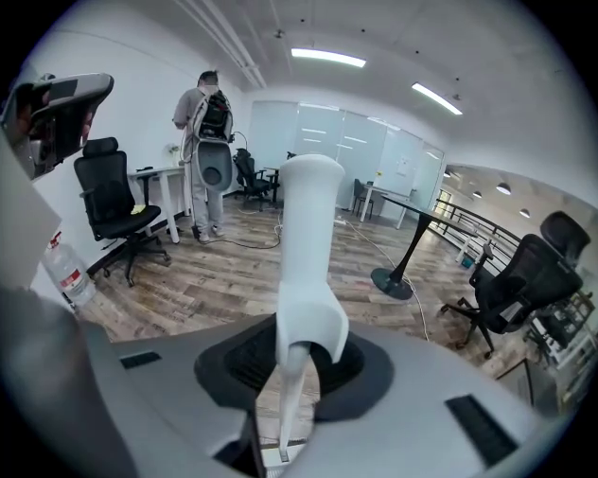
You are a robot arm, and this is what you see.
Q: Given the spot at pixel (419, 165) and the spot at pixel (243, 268), return the one farther from the camera. Answer in a sentence.
A: Of the pair the spot at pixel (419, 165) and the spot at pixel (243, 268), the one farther out is the spot at pixel (419, 165).
Q: Which of the spot at pixel (225, 252) and the spot at pixel (395, 139) is the camera farther from? Answer in a sentence.
A: In terms of distance to the camera, between the spot at pixel (225, 252) and the spot at pixel (395, 139) the larger belongs to the spot at pixel (395, 139).
Q: If I'm looking through this camera, how far away is the spot at pixel (344, 260)? Answer in a sentence.
A: From the lens, the spot at pixel (344, 260) is about 1.40 metres away.
Q: How far is the spot at pixel (195, 184) from where the picture was taken? Answer in a sentence.
A: From where the picture was taken, the spot at pixel (195, 184) is about 1.10 metres away.
